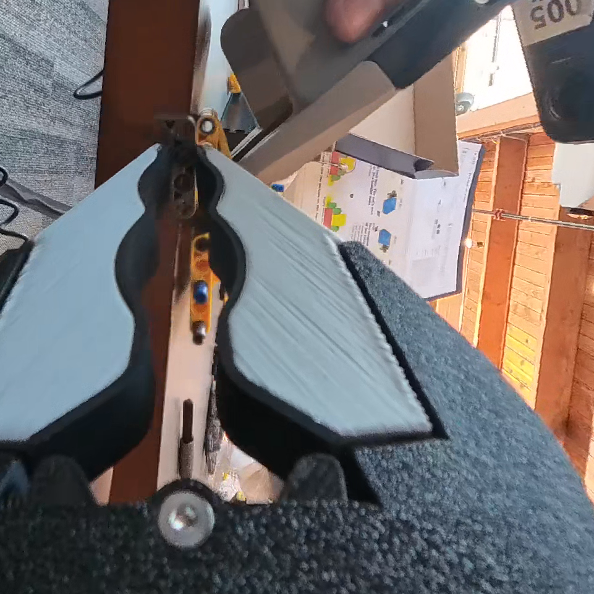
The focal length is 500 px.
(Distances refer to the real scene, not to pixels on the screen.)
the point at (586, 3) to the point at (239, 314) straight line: 20.0 cm
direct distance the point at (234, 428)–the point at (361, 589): 2.9 cm
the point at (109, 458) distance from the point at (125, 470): 13.3 cm
